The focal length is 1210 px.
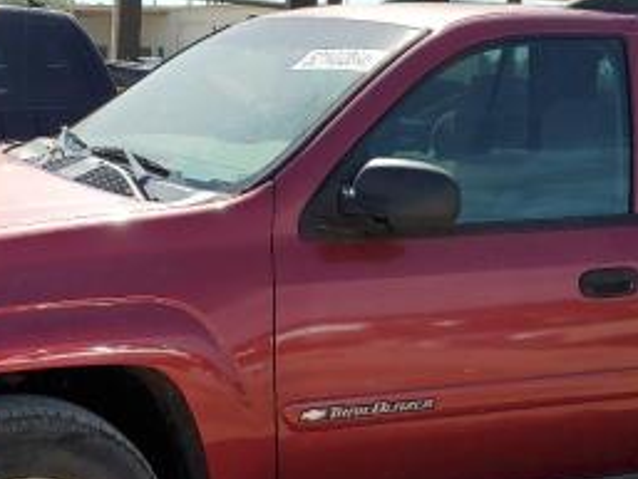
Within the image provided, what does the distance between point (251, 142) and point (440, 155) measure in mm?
524

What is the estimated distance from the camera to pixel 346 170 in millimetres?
3169

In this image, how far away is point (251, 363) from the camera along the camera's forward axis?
118 inches

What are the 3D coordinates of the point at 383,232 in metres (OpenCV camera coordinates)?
(0.17, -0.02, 3.11)

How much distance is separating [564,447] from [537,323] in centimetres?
43

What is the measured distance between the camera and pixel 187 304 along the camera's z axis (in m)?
2.93

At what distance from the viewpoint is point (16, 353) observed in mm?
2745

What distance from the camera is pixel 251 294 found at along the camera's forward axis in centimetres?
300

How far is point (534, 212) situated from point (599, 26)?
633 mm

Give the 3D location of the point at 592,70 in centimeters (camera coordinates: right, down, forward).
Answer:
(81, -50, 360)

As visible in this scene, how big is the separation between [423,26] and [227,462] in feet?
4.44

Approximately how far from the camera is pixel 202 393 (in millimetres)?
2958

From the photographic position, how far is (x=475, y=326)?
10.7 feet

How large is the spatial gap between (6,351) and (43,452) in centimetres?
26

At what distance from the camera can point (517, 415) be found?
3.38m

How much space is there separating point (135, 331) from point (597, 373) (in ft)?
4.56

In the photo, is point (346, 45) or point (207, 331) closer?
point (207, 331)

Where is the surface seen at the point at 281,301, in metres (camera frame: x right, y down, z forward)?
(-0.09, 0.16, 3.03)

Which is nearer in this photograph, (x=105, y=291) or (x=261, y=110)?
(x=105, y=291)

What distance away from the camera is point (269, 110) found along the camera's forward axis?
11.4 ft
